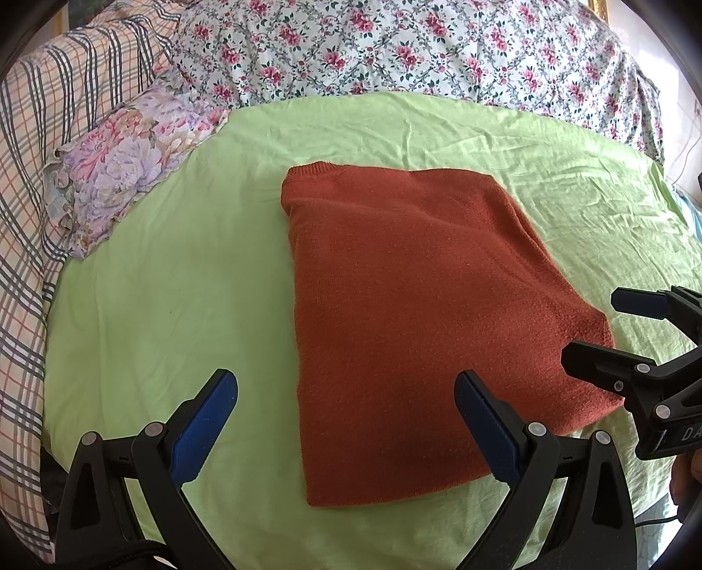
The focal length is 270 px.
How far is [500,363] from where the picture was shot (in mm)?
146

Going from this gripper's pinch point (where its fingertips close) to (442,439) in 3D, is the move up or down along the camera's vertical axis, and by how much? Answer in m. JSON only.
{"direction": "down", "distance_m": 0.046}

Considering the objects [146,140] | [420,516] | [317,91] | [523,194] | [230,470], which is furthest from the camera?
[317,91]

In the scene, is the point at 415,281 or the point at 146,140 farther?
the point at 146,140

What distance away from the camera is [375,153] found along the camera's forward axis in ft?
1.212

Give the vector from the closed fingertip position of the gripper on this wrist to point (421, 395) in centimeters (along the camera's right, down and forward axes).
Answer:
(4.3, 2.2, 1.0)

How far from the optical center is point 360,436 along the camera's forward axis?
13.6 centimetres

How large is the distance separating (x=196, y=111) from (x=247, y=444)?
0.691 meters

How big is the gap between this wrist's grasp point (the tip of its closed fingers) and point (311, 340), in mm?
39

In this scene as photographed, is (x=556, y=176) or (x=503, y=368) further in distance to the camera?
(x=556, y=176)

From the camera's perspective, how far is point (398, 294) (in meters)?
0.176

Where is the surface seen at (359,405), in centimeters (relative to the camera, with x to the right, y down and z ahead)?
(0.8, 6.2, 14.2)

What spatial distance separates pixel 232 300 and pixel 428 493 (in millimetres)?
222

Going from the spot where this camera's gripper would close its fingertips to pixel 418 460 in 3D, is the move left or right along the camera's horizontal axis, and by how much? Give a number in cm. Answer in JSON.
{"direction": "right", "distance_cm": 4.1}

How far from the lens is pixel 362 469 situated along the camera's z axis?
0.129 meters

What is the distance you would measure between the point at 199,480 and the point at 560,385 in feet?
0.851

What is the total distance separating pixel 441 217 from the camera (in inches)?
9.35

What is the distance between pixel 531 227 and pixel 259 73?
0.593m

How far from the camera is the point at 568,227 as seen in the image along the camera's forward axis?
0.256m

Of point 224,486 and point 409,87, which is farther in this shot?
point 409,87

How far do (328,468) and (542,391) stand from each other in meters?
0.142

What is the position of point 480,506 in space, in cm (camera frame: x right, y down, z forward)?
(8.7, 13.7, 11.9)

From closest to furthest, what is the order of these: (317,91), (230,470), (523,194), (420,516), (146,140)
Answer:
1. (420,516)
2. (230,470)
3. (523,194)
4. (146,140)
5. (317,91)

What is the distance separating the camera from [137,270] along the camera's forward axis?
272 mm

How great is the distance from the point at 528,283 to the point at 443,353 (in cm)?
9.9

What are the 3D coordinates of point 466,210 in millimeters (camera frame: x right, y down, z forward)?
(118, -82, 237)

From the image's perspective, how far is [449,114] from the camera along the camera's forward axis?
40.7cm
